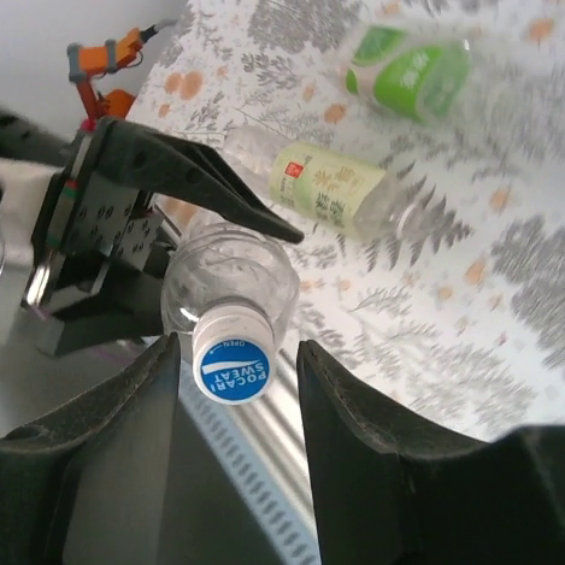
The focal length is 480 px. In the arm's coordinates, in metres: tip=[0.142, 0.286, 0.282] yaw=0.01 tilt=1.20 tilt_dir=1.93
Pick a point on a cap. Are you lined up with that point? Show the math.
Cap: pixel (233, 366)
Going straight down, the gripper lands at: (266, 349)
Offset right in the image ≈ -0.010 m
Offset up in the image ≈ -0.006 m
Image right, in the arm's axes = (cos(yaw), sin(yaw)) = (cos(0.01), sin(0.01)) = (1.000, 0.010)
Image up, in the arm's axes = (-sin(yaw), cos(yaw)) = (-0.010, 1.000)
Move = offset right × image right + offset up × image up = -0.010 × (1.000, 0.010) + (-0.006) × (-0.010, 1.000) = (-0.010, -0.006) m
Target = tip + move = (0.142, 0.286) + (-0.010, -0.006) = (0.132, 0.280) m
Distance to move = √((-0.010)² + (-0.006)²) = 0.012 m
Lined up (within 0.02 m)? 0.012 < 0.02, so yes
